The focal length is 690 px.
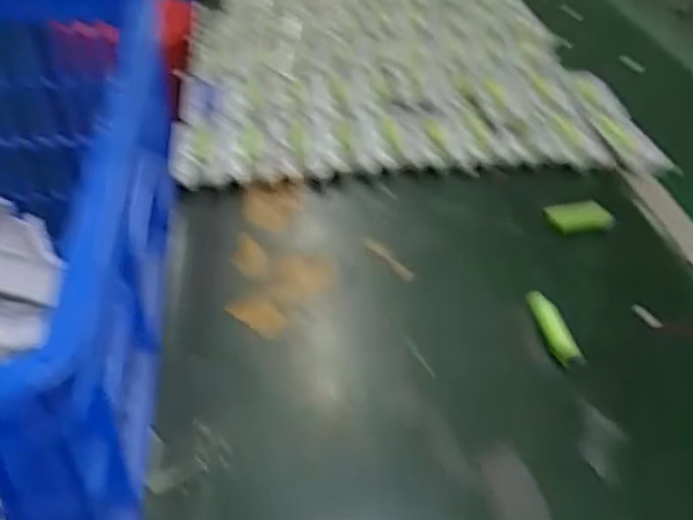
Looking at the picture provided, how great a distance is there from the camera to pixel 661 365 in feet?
1.560

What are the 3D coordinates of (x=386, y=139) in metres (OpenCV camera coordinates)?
(0.039, -0.116, 0.668)

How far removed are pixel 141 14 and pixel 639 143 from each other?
499 mm

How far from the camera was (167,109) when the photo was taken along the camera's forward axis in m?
0.693

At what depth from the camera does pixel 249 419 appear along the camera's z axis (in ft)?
1.368

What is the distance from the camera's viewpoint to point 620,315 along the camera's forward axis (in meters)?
0.508

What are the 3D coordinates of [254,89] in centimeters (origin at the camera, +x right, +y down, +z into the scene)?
(-10.2, -18.8, 76.7)

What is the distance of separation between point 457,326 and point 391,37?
473 millimetres

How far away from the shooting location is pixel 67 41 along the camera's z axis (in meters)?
0.637

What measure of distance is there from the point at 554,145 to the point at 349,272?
0.848 ft

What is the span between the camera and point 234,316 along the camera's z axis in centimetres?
49.2

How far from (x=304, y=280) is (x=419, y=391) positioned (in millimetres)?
132

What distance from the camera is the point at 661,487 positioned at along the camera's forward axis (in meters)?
0.393

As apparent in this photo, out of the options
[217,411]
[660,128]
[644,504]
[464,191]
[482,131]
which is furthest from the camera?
[660,128]

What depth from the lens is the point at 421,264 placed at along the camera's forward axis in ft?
1.744

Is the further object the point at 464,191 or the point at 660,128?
the point at 660,128

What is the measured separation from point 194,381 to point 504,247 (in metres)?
0.263

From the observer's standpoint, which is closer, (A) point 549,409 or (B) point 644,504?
(B) point 644,504

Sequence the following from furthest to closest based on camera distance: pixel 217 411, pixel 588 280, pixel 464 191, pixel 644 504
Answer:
pixel 464 191
pixel 588 280
pixel 217 411
pixel 644 504

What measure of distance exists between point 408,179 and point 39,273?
1.169ft

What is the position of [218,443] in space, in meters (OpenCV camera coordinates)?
(-0.074, 0.107, 0.402)

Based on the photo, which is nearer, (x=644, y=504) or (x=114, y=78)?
(x=644, y=504)

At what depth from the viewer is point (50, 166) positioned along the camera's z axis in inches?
27.96
